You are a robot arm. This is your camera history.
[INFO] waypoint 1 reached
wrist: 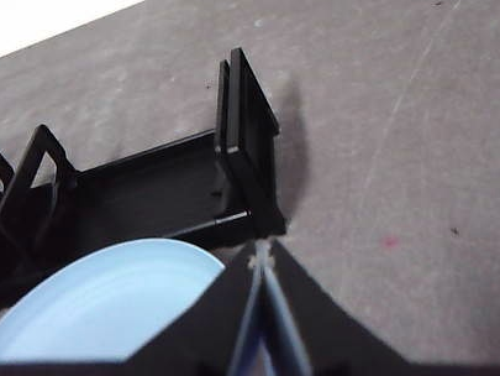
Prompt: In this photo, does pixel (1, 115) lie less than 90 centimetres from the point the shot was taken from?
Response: Yes.

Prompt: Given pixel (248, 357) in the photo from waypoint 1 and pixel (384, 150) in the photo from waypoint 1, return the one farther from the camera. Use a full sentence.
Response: Between pixel (248, 357) in the photo from waypoint 1 and pixel (384, 150) in the photo from waypoint 1, the one lying at greater depth is pixel (384, 150) in the photo from waypoint 1.

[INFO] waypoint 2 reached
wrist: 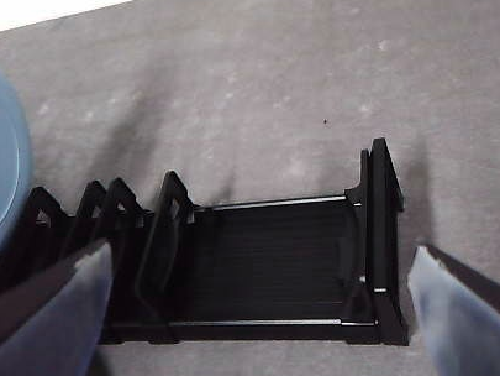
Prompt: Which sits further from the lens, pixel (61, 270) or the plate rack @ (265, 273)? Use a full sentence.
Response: In terms of distance to the camera, between the plate rack @ (265, 273) and pixel (61, 270) the larger belongs to the plate rack @ (265, 273).

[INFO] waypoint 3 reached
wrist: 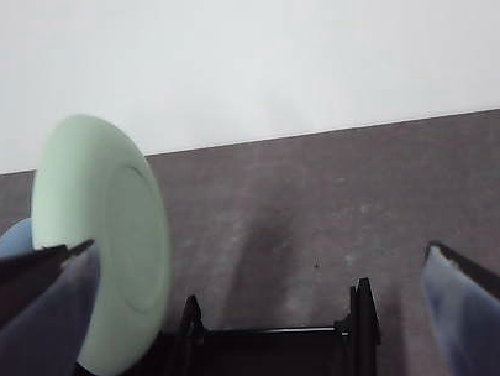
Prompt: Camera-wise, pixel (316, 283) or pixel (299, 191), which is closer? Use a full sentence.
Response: Looking at pixel (316, 283) and pixel (299, 191), the camera sits closer to pixel (316, 283).

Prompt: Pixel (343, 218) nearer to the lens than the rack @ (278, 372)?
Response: No.

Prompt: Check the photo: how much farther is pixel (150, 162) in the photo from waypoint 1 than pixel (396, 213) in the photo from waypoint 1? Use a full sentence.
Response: Compared with pixel (396, 213) in the photo from waypoint 1, pixel (150, 162) in the photo from waypoint 1 is farther from the lens by 12.1 centimetres.

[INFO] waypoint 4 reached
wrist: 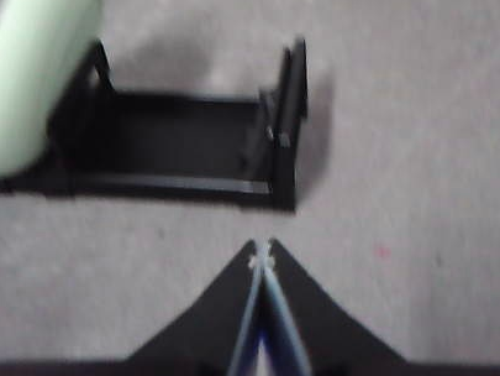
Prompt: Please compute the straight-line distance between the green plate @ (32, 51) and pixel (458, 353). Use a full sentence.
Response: The vector from the green plate @ (32, 51) to pixel (458, 353) has a length of 30.7 centimetres.

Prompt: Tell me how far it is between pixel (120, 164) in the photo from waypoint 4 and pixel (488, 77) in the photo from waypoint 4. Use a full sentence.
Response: From pixel (120, 164) in the photo from waypoint 4 to pixel (488, 77) in the photo from waypoint 4 it is 33.1 centimetres.

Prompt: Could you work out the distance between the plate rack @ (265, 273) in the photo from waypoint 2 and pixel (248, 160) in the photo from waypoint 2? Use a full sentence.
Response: The estimated distance from pixel (248, 160) in the photo from waypoint 2 to the plate rack @ (265, 273) in the photo from waypoint 2 is 12.6 centimetres.

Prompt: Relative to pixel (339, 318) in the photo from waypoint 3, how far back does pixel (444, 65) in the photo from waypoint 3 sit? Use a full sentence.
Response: Behind pixel (339, 318) in the photo from waypoint 3, at a greater camera distance, sits pixel (444, 65) in the photo from waypoint 3, by 19.7 centimetres.

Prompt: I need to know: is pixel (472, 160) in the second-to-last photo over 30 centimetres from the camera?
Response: Yes.

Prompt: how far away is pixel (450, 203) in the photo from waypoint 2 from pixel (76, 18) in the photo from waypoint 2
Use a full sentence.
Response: Going straight from pixel (76, 18) in the photo from waypoint 2 to pixel (450, 203) in the photo from waypoint 2 covers 61.3 centimetres.

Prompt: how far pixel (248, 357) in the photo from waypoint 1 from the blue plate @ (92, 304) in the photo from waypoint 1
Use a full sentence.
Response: Pixel (248, 357) in the photo from waypoint 1 and the blue plate @ (92, 304) in the photo from waypoint 1 sit about 30.6 centimetres from each other.

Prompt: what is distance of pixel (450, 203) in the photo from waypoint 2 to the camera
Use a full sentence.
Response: Pixel (450, 203) in the photo from waypoint 2 appears at a camera distance of 42.6 centimetres.

